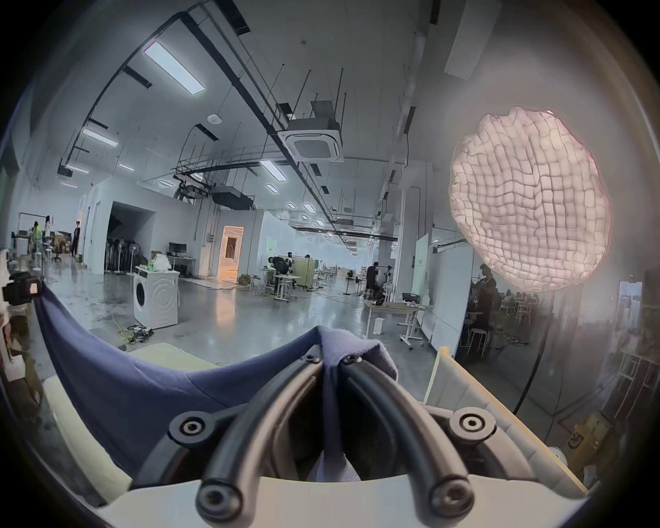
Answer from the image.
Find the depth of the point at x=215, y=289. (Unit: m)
The point at x=215, y=289 sits 5.414 meters from the camera.
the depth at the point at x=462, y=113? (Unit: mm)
Along the camera's viewing axis, the point at x=462, y=113 is 2954 millimeters out.
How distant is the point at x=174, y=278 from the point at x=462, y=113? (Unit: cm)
From the point at x=462, y=113 to the point at x=174, y=278 it is 656.7 centimeters.
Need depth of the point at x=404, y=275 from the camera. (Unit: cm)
Looking through the camera, the point at x=404, y=275 is about 574.6 centimeters away.
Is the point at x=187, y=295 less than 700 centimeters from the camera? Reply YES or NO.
YES.
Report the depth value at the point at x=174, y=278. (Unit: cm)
The distance between the lens and the point at x=174, y=278 is 229.2 centimeters.
